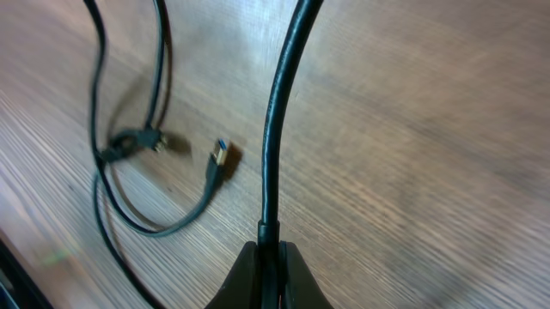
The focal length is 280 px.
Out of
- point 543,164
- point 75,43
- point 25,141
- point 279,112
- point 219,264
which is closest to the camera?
point 279,112

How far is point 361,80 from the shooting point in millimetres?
145

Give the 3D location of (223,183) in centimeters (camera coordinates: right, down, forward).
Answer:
(-3.4, 2.1, 19.7)

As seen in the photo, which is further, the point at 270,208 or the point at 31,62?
the point at 31,62

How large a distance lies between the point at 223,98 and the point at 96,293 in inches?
10.90

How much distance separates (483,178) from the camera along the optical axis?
126 millimetres

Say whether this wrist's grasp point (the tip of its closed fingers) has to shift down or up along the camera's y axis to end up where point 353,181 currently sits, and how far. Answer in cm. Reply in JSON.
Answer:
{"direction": "up", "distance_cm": 2.0}

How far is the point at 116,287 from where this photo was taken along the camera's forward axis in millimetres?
283

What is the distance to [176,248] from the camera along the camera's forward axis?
231 millimetres

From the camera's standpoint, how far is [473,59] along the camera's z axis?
12.2cm

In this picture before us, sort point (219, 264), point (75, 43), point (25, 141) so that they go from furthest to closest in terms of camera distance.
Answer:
point (25, 141) → point (75, 43) → point (219, 264)

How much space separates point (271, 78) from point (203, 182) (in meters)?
0.092

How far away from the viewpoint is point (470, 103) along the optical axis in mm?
125

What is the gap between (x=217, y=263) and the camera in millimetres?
211

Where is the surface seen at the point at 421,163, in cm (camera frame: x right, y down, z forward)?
(7.4, 0.5, 13.7)

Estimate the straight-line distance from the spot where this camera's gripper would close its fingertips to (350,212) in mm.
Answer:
77

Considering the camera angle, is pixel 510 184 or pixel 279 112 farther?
pixel 510 184

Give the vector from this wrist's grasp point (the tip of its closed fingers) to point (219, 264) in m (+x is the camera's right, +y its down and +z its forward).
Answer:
(-0.040, 0.049, 0.115)

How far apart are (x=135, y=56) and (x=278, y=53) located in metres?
0.127

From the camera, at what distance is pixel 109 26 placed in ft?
0.750

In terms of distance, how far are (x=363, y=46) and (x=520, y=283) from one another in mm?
133

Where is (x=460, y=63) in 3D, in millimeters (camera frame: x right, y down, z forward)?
(85, -41, 124)

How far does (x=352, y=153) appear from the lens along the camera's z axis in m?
0.152

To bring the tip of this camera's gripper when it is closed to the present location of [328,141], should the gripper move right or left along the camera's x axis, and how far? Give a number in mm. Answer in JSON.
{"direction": "right", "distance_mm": 32}

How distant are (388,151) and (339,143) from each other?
0.026 meters

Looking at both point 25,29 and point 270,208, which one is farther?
point 25,29

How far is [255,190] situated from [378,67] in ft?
0.342
